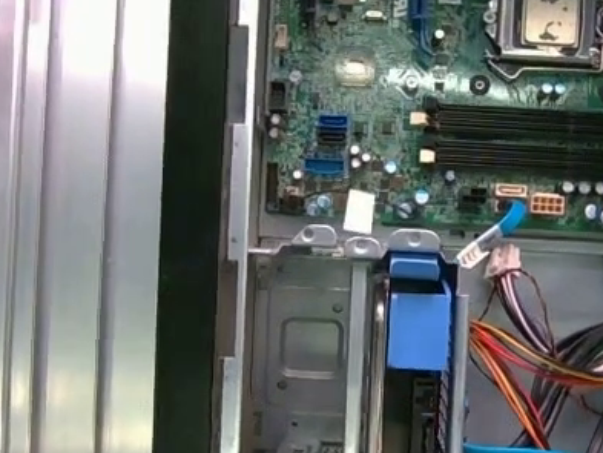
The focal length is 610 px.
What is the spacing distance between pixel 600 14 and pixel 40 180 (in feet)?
1.127

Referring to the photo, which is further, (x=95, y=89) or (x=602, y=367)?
(x=95, y=89)

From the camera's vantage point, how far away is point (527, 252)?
0.345m

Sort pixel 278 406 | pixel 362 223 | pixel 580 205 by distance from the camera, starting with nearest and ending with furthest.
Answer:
pixel 362 223 → pixel 580 205 → pixel 278 406

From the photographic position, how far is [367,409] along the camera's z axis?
0.699ft

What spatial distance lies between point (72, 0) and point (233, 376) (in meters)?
0.288

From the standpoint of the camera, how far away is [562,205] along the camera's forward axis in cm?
32.4

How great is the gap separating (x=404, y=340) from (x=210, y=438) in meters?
0.071

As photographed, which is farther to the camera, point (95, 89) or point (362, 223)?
point (95, 89)

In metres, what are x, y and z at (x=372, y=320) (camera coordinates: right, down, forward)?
(0.025, 0.034, 0.215)

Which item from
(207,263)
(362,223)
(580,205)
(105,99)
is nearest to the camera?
(207,263)

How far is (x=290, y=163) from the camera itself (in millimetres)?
353

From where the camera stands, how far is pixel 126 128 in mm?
384

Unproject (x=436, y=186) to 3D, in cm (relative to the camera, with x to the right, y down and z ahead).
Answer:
(7.7, -2.3, 34.3)

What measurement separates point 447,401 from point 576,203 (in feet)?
0.579

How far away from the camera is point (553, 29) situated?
0.335 m

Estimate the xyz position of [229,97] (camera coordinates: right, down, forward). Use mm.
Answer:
(-23, -41, 203)

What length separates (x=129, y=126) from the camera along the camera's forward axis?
38.4 cm

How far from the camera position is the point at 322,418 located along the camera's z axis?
0.359 meters

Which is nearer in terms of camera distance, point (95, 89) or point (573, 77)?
point (573, 77)

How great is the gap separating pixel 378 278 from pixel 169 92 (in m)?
0.093

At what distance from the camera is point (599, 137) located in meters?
0.329

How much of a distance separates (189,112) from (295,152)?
6.19 inches
